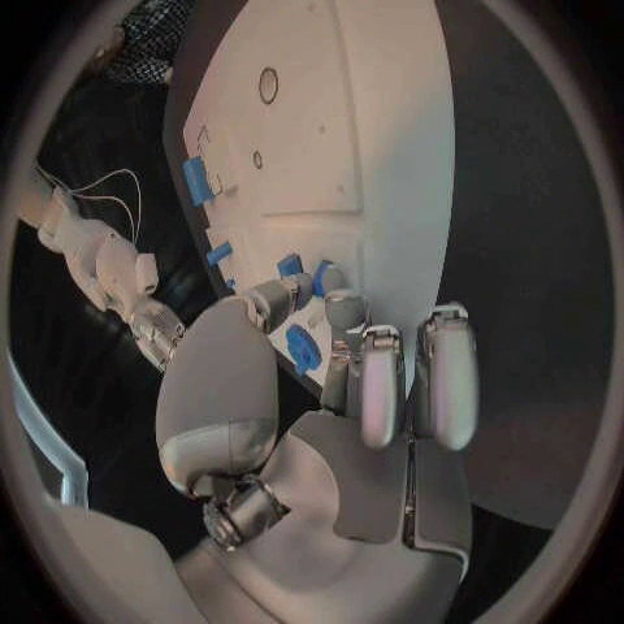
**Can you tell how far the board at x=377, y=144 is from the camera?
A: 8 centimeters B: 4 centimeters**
A: 8 centimeters

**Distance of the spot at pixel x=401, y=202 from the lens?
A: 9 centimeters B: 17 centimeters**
A: 9 centimeters

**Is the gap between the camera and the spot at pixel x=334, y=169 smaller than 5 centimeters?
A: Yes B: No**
B: No

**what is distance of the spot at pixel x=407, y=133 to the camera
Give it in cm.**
7 centimeters

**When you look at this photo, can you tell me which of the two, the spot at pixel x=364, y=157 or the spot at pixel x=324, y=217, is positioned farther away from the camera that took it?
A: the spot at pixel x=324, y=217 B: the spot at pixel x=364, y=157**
A: the spot at pixel x=324, y=217

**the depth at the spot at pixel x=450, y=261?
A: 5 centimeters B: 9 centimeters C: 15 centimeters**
B: 9 centimeters

